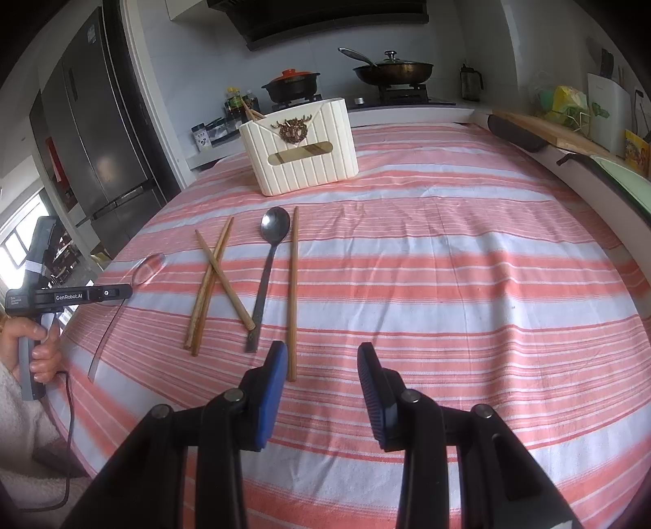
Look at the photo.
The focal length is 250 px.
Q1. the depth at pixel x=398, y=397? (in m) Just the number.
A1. 0.075

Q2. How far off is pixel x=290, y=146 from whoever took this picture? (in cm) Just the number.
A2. 32.0

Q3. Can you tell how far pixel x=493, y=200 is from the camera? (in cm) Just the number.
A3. 24.2

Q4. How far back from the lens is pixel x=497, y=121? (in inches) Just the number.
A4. 15.6

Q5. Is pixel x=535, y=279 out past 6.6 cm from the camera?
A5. yes

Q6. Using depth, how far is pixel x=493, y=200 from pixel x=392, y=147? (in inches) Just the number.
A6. 10.4

